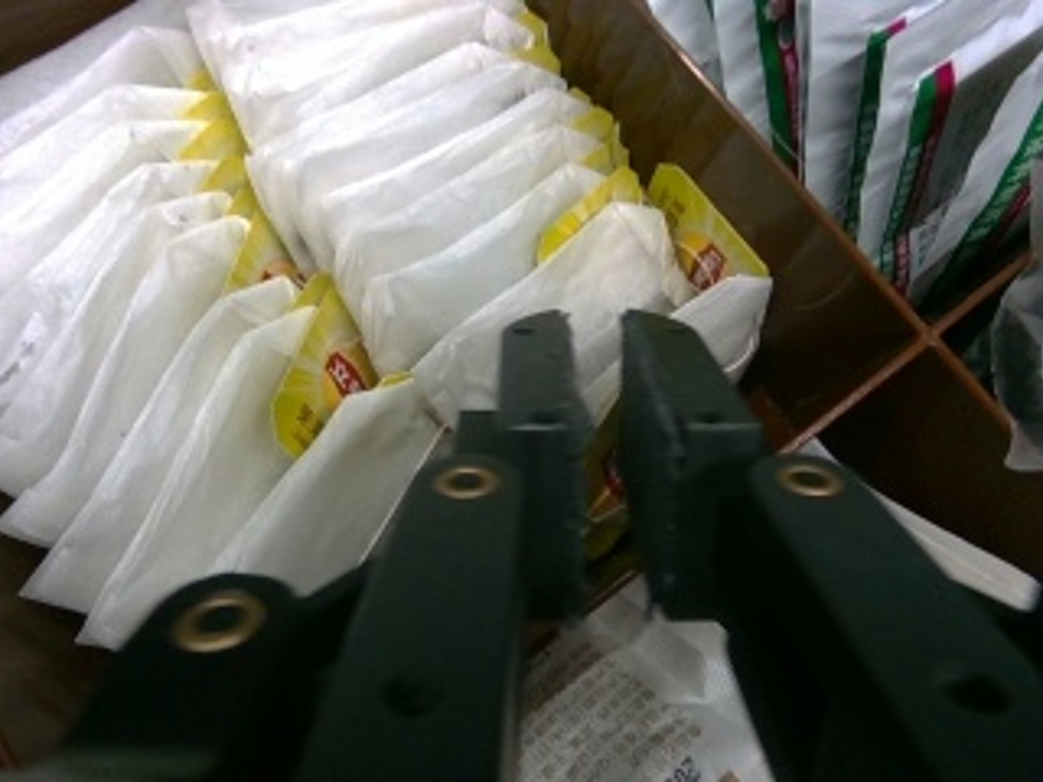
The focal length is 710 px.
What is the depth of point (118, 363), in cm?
10.5
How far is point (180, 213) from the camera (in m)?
0.114
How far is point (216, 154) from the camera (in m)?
0.122
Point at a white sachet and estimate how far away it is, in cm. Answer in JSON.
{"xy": [229, 464], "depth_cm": 10.6}
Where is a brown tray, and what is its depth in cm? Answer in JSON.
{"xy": [858, 382], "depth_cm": 10.8}
